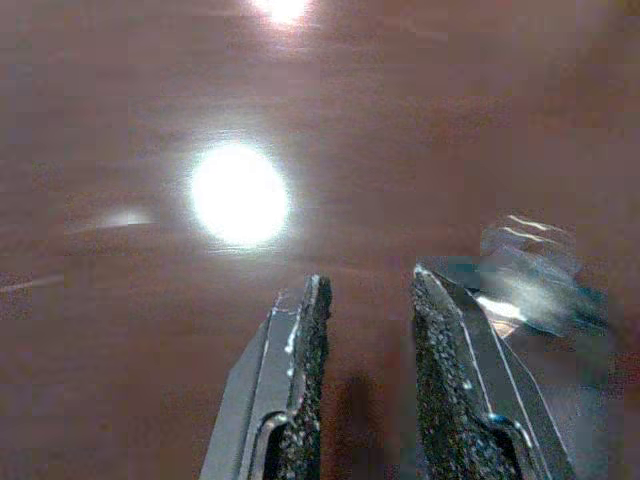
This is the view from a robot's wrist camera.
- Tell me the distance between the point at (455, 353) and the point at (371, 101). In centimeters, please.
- approx 14.2 centimetres
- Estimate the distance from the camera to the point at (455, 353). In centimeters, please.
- About 7.4 centimetres.
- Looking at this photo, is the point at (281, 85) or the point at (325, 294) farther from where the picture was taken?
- My answer is the point at (281, 85).
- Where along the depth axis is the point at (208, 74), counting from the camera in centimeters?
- The depth is 19.7 centimetres.
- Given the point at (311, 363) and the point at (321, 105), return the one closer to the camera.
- The nearer one is the point at (311, 363).
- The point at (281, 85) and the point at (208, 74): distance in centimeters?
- About 3.6 centimetres, straight-line.
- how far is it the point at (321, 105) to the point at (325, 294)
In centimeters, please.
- Roughly 11.2 centimetres in a straight line.
